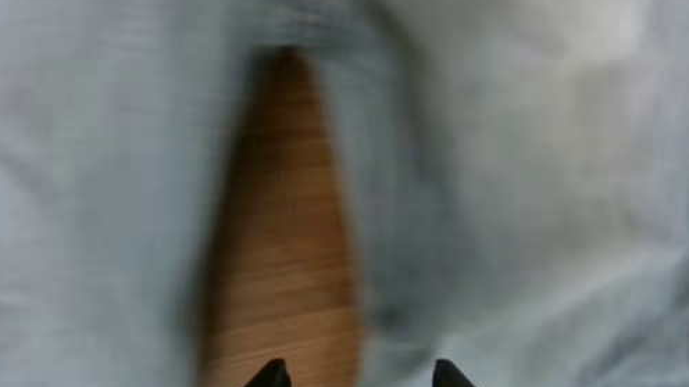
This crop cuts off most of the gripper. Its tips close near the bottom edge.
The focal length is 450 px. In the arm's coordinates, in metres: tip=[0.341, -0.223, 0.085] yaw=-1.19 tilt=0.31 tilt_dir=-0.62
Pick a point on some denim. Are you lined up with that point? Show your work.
Denim: pixel (560, 101)
Spot straight below the gripper: (302, 238)
Error right in the picture: about 0.113 m
Error up in the picture: about 0.055 m
Picture right, in the arm's axes = (cos(yaw), sin(yaw)) = (cos(-1.19), sin(-1.19)) = (0.372, -0.928)
Picture up, in the arm's axes = (-sin(yaw), cos(yaw)) = (0.928, 0.372)
Move = error right * picture right + error up * picture up = 0.113 * (0.372, -0.928) + 0.055 * (0.928, 0.372) = (0.093, -0.084) m
Target = tip + move = (0.341, -0.223) + (0.093, -0.084) = (0.434, -0.307) m
Length of the move = sqrt(0.093^2 + (-0.084)^2) = 0.125 m
Lined up (within 0.02 m)? 0.125 >= 0.02, so no
